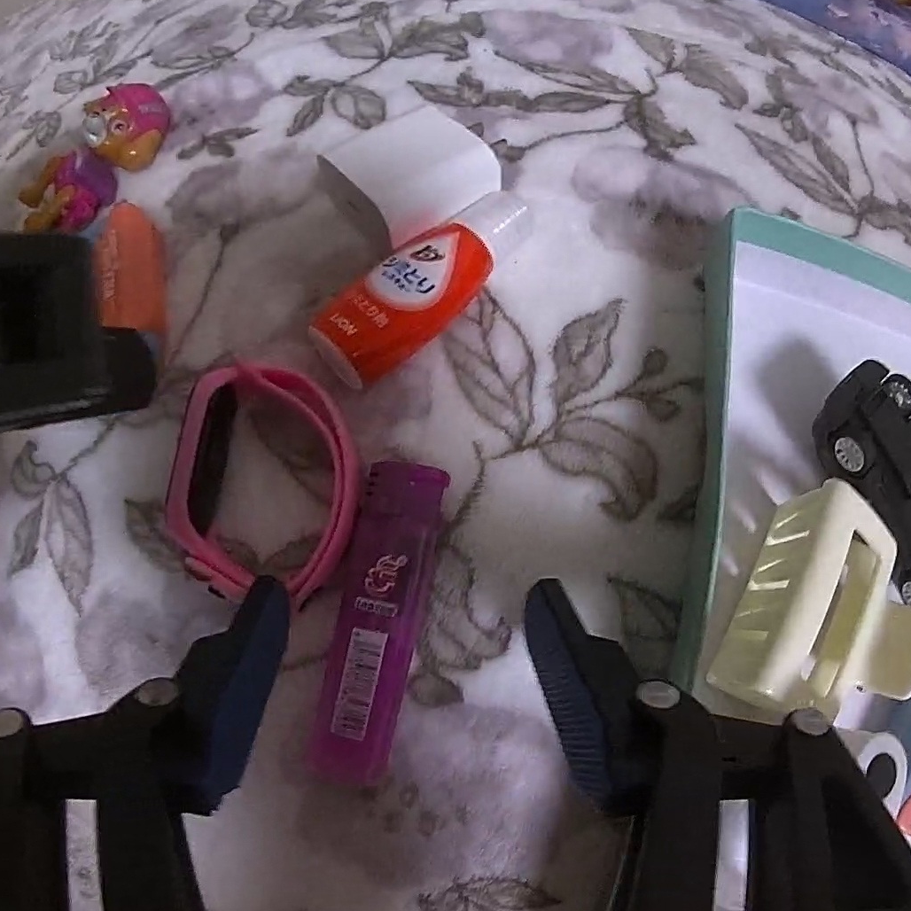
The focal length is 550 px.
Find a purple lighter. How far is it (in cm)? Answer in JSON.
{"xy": [389, 562], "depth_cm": 12.4}
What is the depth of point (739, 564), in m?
0.119
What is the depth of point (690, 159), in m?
0.163
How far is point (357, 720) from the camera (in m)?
0.113
